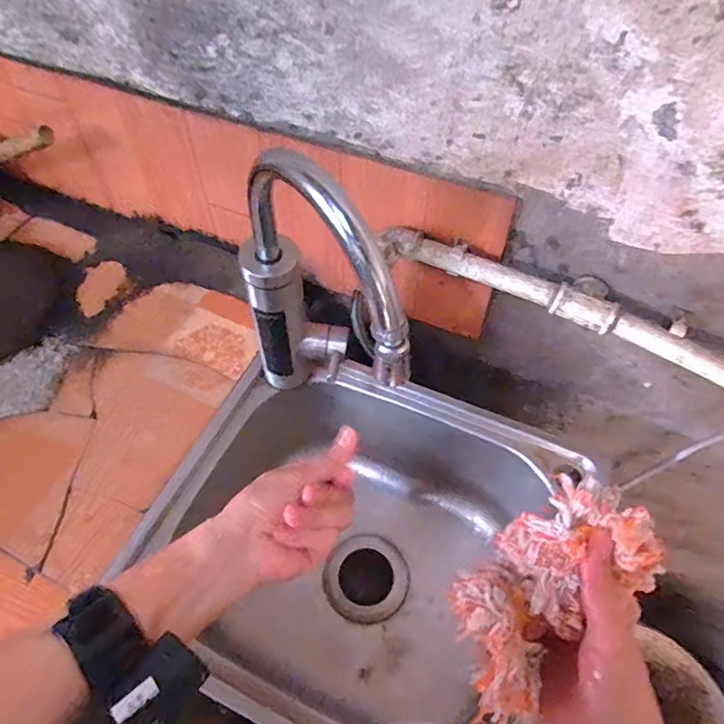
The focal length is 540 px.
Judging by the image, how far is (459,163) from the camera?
0.492m

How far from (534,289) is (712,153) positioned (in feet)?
0.572

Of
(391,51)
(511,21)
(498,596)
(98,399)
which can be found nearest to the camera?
(498,596)

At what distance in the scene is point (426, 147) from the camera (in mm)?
494

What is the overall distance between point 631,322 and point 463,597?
30.4 cm

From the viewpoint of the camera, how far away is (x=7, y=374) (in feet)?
1.964

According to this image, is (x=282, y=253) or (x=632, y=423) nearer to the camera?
(x=282, y=253)

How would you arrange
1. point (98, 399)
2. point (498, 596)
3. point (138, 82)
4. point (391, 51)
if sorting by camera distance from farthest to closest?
point (98, 399) → point (138, 82) → point (391, 51) → point (498, 596)

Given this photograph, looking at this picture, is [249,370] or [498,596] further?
[249,370]

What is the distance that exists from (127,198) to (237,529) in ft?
1.687

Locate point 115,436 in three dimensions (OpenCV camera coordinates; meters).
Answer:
(-0.271, 0.082, 0.588)

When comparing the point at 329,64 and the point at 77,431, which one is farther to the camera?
the point at 77,431

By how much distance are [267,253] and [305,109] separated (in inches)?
6.05

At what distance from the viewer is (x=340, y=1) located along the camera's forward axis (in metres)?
0.419

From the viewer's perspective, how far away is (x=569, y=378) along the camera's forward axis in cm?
64.5

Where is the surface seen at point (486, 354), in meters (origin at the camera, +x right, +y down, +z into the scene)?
(0.152, -0.009, 0.666)

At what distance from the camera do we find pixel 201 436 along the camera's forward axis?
0.590m

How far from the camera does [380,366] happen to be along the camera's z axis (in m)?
0.369

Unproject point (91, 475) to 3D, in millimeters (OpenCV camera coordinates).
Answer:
(-288, 121, 567)

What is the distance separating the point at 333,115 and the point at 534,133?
18.4 cm

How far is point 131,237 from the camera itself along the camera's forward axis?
708mm

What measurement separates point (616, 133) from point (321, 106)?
0.255 metres

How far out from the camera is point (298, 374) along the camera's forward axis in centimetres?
63.0
